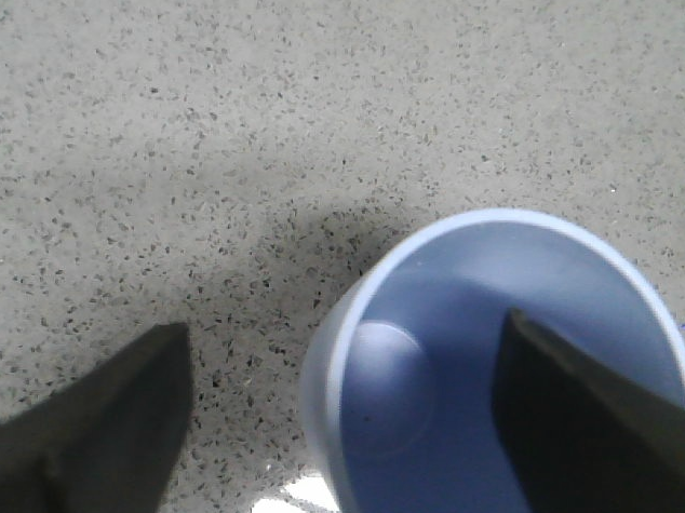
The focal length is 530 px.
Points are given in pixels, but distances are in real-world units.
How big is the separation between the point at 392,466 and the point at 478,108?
0.510 feet

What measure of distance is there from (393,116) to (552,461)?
0.170 m

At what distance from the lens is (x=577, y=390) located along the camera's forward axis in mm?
83

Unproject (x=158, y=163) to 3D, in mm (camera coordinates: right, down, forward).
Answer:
(-70, -35, 201)

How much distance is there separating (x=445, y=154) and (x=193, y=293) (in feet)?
0.395

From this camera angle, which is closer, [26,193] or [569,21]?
[26,193]

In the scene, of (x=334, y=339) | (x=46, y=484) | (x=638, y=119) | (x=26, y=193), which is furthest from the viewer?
(x=638, y=119)

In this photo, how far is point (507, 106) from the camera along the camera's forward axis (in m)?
0.243

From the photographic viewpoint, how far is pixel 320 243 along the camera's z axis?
8.26 inches

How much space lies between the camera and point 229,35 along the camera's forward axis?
21.9 centimetres

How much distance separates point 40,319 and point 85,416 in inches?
4.99

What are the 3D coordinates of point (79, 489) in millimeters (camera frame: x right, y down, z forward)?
(-34, 30, 71)

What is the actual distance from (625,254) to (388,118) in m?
0.123

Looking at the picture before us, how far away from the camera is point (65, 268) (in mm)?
187

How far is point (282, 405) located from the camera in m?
0.194

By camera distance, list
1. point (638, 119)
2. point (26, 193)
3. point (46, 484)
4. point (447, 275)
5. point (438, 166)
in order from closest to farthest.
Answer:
point (46, 484), point (447, 275), point (26, 193), point (438, 166), point (638, 119)

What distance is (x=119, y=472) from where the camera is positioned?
8.1 cm

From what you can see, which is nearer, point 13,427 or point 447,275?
point 13,427

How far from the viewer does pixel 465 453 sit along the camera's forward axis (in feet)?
0.570

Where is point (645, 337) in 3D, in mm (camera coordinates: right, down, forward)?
(65, 17, 116)

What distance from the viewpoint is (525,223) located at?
11.1cm

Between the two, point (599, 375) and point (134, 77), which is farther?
point (134, 77)
